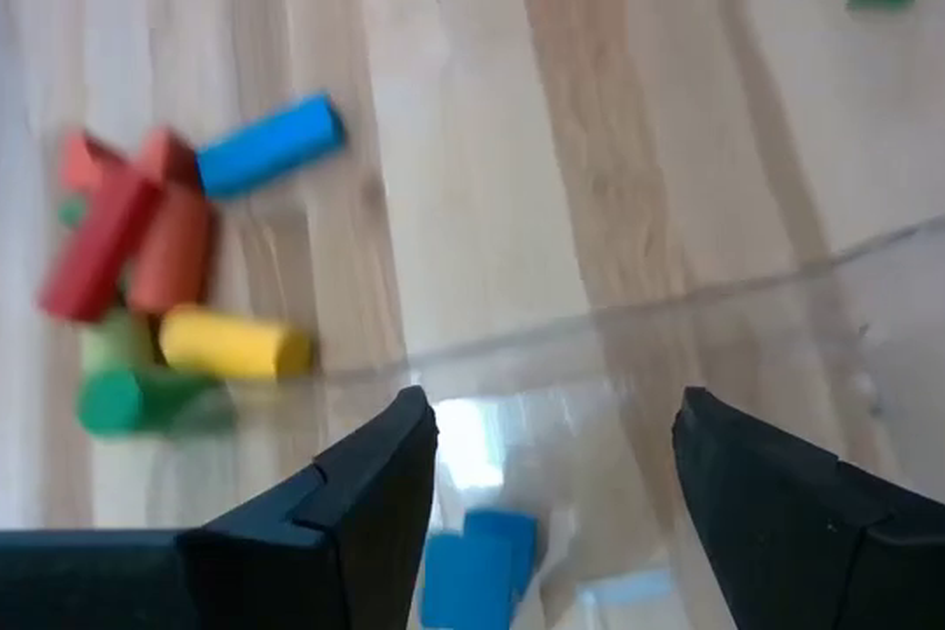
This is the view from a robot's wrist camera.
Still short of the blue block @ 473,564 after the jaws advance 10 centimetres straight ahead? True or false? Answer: false
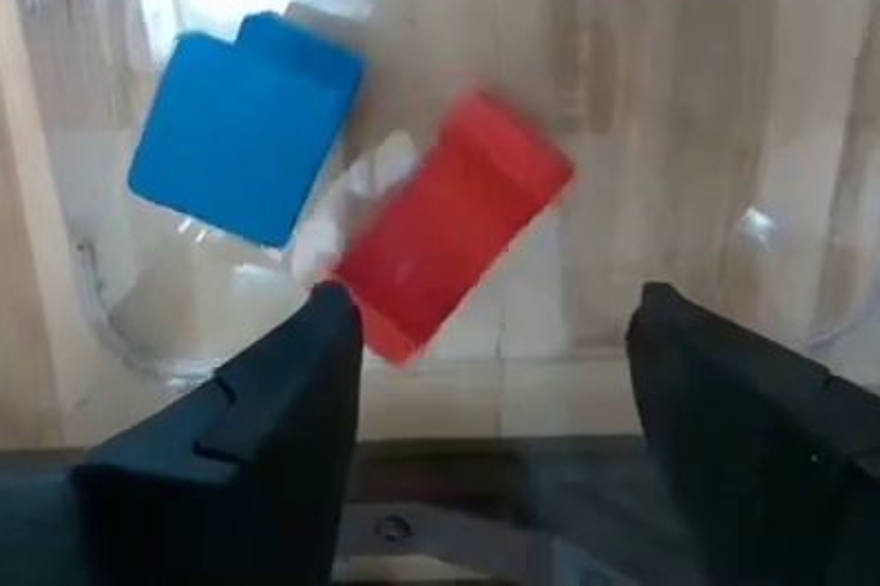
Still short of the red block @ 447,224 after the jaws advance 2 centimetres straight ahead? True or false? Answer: true
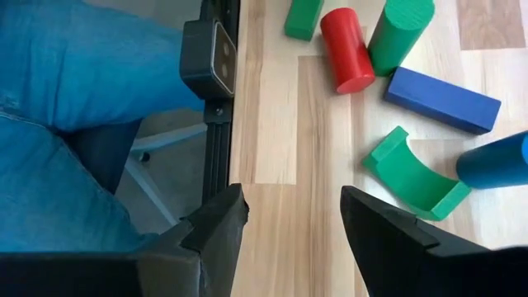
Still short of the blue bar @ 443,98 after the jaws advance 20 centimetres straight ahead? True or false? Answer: false
